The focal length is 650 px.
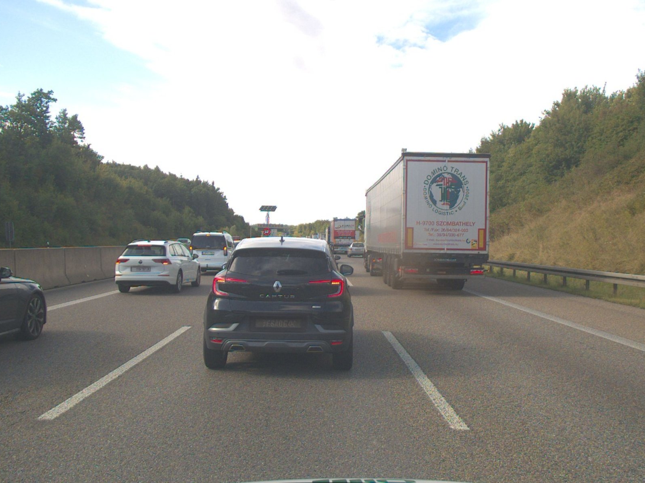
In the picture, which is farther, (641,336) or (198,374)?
(641,336)

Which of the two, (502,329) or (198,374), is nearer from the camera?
(198,374)

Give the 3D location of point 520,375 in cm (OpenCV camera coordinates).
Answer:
(232, 150, 762)

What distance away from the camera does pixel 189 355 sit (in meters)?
8.83

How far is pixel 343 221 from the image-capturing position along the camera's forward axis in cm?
7580

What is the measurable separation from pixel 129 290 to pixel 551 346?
12.0 meters

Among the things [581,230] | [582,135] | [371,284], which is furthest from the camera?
[582,135]

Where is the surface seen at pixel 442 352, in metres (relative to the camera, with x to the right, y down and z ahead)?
(1.70, 1.50, 9.19)

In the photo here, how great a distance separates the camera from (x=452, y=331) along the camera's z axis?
11.4 meters

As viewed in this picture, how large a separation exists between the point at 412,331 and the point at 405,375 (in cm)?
378

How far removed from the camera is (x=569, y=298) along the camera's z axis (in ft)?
60.1

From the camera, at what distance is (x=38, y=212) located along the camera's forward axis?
7345 centimetres

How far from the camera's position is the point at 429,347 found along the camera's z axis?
960 centimetres

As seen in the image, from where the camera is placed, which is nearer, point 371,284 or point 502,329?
point 502,329

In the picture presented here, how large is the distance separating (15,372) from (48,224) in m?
70.6

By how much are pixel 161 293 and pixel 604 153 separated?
118 ft

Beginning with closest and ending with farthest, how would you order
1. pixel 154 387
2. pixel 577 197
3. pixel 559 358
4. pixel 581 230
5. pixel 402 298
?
pixel 154 387, pixel 559 358, pixel 402 298, pixel 581 230, pixel 577 197

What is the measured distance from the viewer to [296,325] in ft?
23.7

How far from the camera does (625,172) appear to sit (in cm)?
3928

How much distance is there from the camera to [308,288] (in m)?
7.24

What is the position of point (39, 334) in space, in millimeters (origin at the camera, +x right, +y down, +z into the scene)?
(-4380, 1379, 10130)

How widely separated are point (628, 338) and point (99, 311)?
33.9 feet

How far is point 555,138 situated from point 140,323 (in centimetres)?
5165
